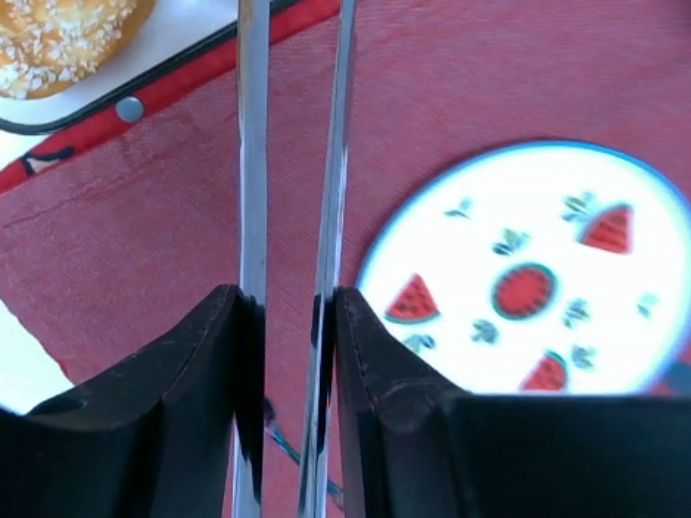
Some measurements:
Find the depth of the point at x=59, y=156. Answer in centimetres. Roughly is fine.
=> 29 cm
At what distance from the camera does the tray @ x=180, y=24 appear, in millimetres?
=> 270 mm
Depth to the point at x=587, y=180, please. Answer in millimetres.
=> 325 mm
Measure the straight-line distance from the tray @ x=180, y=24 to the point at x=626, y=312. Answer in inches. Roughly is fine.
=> 12 in
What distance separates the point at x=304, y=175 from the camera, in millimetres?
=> 308 mm
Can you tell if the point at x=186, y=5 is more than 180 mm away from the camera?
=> Yes
